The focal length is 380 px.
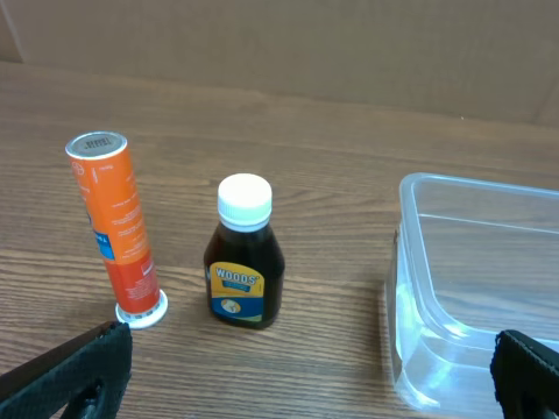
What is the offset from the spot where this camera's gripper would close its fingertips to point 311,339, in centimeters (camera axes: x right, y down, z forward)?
(1.6, 5.8, 17.1)

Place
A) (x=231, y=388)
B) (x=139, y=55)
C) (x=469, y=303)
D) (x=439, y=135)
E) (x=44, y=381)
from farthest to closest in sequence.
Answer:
(x=139, y=55) > (x=439, y=135) > (x=469, y=303) > (x=231, y=388) > (x=44, y=381)

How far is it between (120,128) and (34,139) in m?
0.09

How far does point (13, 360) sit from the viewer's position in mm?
245

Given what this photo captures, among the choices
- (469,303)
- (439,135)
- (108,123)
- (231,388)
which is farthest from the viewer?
(439,135)

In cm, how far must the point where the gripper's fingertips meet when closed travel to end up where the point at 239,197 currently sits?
12.1

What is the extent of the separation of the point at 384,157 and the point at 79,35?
0.47 meters

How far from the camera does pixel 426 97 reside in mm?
567

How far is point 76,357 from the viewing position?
3.07 inches

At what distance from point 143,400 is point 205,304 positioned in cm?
7.5

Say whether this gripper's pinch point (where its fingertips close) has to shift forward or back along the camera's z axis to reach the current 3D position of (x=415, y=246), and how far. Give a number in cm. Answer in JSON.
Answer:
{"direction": "forward", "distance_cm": 10.4}

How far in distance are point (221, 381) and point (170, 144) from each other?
0.968 ft

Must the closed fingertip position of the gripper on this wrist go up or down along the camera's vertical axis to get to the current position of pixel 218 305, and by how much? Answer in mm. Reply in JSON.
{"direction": "down", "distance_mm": 31}

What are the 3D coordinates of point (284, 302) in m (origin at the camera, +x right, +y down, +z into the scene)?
(0.005, 0.071, 0.290)

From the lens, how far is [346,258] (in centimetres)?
32.8

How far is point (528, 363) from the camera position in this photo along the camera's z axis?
0.08 meters

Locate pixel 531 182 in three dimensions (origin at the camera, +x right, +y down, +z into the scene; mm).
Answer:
(315, -34, 444)

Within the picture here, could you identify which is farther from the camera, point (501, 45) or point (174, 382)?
point (501, 45)

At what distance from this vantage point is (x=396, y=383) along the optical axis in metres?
0.23

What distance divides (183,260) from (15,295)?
116 millimetres

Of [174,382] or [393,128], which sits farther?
[393,128]

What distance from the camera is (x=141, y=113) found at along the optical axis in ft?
1.67

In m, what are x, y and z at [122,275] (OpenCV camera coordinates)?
(-0.092, 0.039, 0.232)

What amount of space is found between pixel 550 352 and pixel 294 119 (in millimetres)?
481

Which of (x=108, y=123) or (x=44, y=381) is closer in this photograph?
(x=44, y=381)

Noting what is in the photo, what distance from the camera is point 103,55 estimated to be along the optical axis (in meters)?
0.58

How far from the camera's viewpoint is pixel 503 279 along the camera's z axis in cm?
29.9
